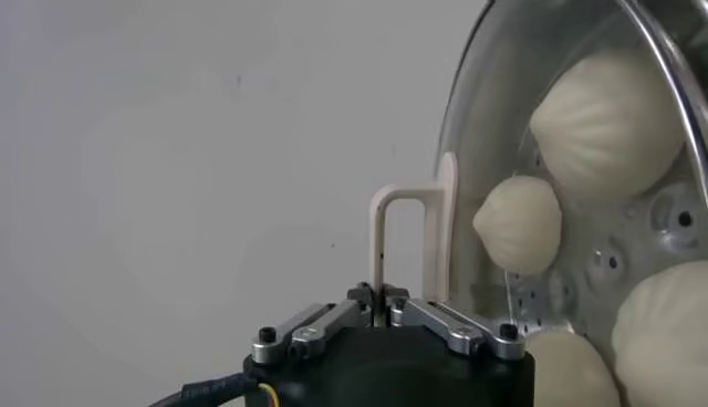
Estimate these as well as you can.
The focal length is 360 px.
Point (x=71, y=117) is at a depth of 500 mm.
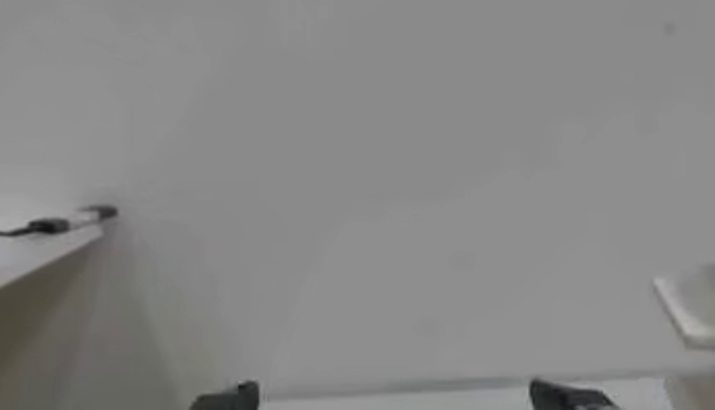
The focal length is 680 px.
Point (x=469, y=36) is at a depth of 616 mm.
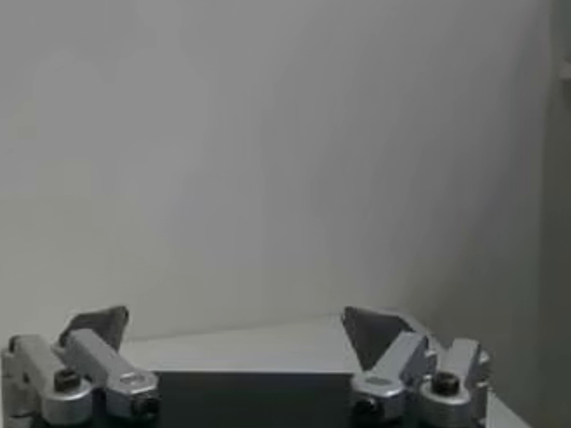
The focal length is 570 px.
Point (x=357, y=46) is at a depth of 679 mm.
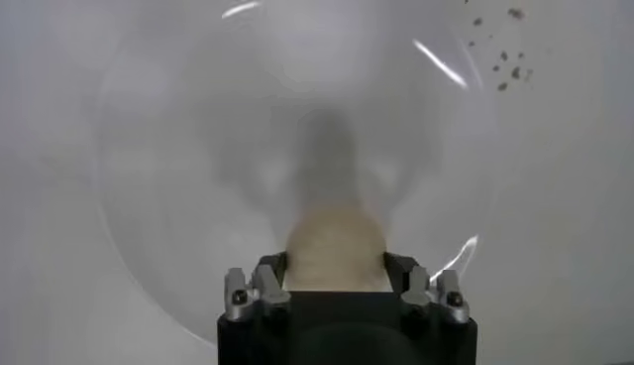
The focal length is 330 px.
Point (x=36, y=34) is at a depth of 248 mm.
